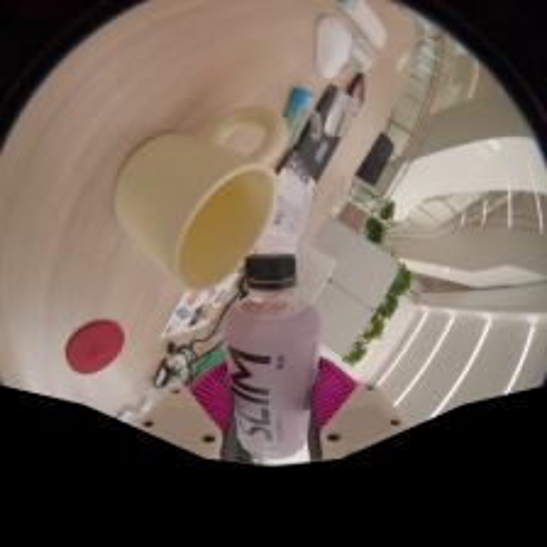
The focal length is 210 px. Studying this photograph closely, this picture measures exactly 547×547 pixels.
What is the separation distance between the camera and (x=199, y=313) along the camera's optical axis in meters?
0.37

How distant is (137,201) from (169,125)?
0.08 m

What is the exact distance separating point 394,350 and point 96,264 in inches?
307.09

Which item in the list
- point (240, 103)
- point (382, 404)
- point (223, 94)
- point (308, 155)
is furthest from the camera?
point (308, 155)

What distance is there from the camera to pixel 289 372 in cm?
9.5

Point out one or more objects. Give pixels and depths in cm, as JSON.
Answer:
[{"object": "pale yellow plastic cup", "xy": [196, 196], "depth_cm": 9.4}, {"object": "magenta label", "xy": [269, 367], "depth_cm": 9.3}]

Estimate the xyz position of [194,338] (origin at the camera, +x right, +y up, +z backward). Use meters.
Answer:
(-0.171, -0.140, -0.415)

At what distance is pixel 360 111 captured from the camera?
42.2 cm

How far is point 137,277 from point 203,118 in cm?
17.0

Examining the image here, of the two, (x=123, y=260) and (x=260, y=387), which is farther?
(x=123, y=260)

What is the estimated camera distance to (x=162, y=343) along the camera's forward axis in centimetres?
30.6

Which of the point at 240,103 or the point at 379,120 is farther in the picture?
the point at 379,120

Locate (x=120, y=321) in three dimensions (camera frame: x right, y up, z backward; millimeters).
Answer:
(-179, -57, -195)

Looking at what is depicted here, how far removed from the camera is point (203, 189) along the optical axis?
0.09m

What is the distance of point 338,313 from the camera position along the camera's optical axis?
2.82 metres

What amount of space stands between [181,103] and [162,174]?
0.265ft

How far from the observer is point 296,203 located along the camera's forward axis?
0.41 m

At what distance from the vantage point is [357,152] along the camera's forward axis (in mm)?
658
